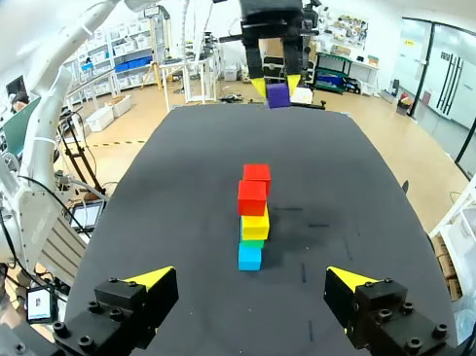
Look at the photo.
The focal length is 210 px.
how wide would u say the red cube at pixel (250, 195) is
a. 11cm
b. 20cm
c. 3cm
d. 6cm
c.
please estimate depth for the small purple plastic cube at pixel (278, 98)
a. 26cm
b. 18cm
a.
